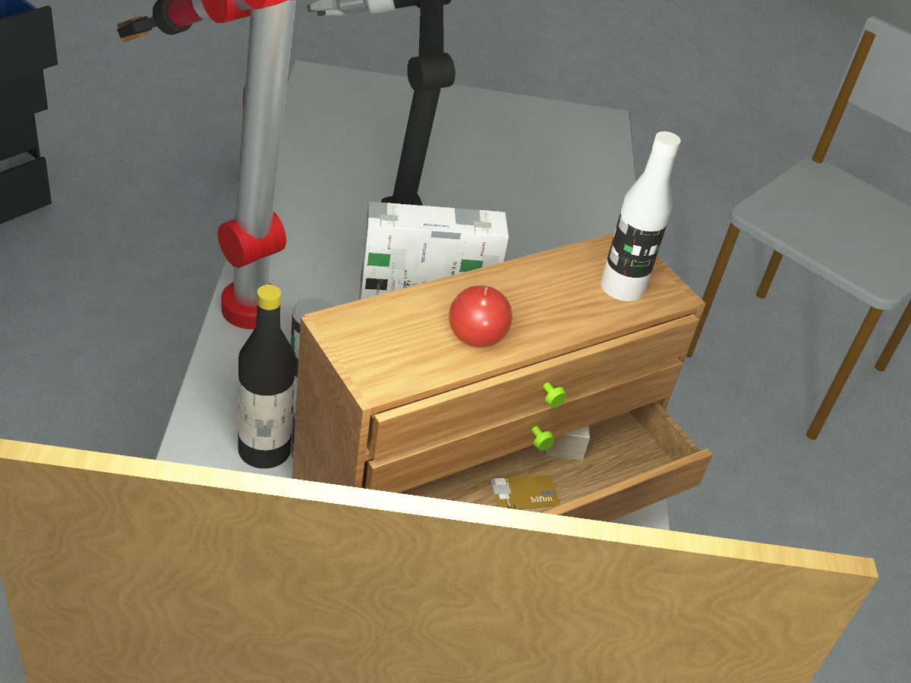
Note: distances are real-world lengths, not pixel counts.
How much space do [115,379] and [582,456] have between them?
4.724 feet

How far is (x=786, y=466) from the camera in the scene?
2711 millimetres

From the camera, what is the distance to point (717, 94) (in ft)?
13.21

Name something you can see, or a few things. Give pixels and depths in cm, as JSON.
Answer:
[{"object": "bottle", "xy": [641, 224], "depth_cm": 138.5}]

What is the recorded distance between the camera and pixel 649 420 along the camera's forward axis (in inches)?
63.78

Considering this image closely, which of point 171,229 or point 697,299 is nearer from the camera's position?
point 697,299

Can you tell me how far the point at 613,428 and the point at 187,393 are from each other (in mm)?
638

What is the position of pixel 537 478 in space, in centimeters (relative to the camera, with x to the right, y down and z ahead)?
(11.3, 18.8, 153.8)

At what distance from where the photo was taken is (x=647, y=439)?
5.320 feet

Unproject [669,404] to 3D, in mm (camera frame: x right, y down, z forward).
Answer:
(538, 157, 2816)

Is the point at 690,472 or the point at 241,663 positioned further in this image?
the point at 690,472

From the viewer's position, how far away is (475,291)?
133.2 cm

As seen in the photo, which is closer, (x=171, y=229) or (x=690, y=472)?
(x=690, y=472)

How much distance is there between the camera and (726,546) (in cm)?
96.0

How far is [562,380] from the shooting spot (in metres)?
1.41

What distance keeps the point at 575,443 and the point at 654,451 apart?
0.13 m

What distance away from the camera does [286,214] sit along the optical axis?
6.727 ft

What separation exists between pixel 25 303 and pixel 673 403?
1.63m
